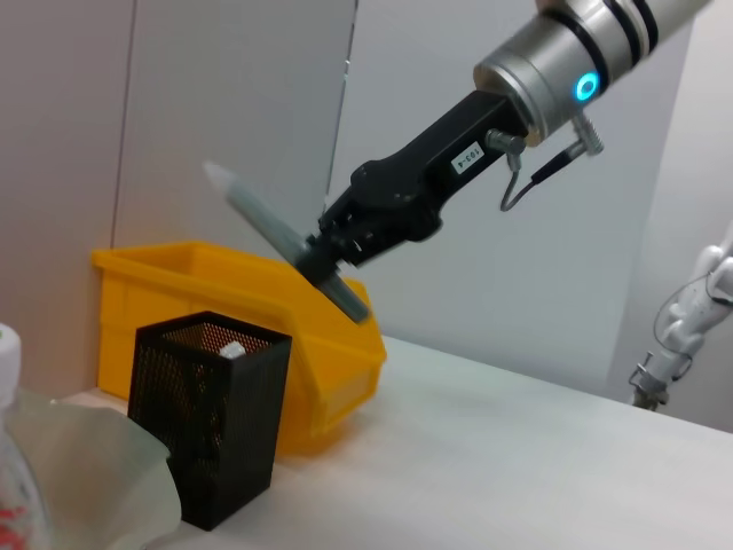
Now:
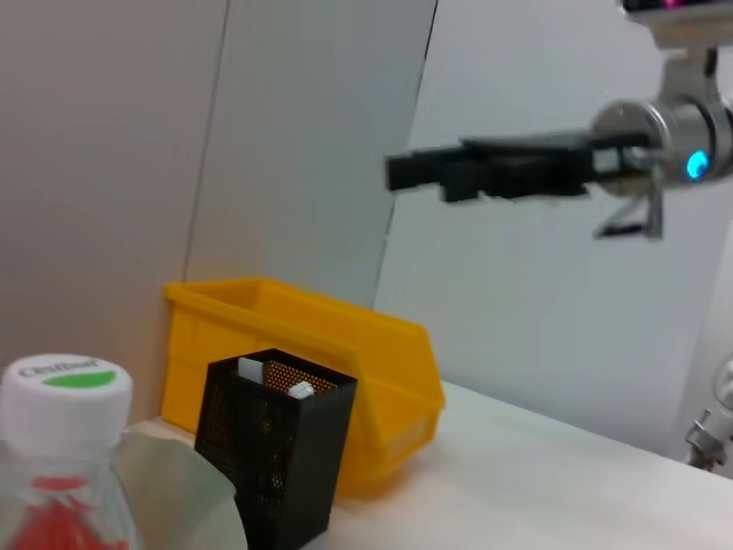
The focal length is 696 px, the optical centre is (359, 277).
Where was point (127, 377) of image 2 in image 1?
[14, 336]
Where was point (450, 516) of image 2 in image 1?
[394, 465]
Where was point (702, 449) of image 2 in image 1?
[645, 390]
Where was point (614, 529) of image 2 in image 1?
[553, 468]
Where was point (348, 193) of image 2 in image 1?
[283, 152]
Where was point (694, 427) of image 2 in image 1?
[637, 370]
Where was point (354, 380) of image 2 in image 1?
[289, 338]
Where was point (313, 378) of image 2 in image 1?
[248, 338]
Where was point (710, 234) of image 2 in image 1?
[641, 179]
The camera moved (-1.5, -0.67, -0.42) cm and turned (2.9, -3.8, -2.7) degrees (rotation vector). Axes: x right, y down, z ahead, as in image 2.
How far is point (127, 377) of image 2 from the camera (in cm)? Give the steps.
In image 1: (14, 336)
Lens distortion: small
Corrected for the turn = (14, 336) rotated by (-2.9, 3.8, 2.7) degrees = (65, 354)
Shift in x = 65 - 127 = -62 px
Pixels from centre = 65 - 359 = -294 px
Depth = (focal length × move right - pixels from centre × move ahead) / shift = (696 × (-1.5) - (-294) × (-0.42)) / (-62) = (-1044 - 123.48) / (-62) = -1167.48 / (-62) = 18.8 cm
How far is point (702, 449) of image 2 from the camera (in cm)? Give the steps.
In image 1: (645, 390)
Lens distortion: small
Corrected for the turn = (645, 390) rotated by (-2.9, 3.8, 2.7) degrees = (697, 446)
Shift in x = 697 - 702 = -5 px, too small to triangulate
Estimated depth ≈ 194.6 cm
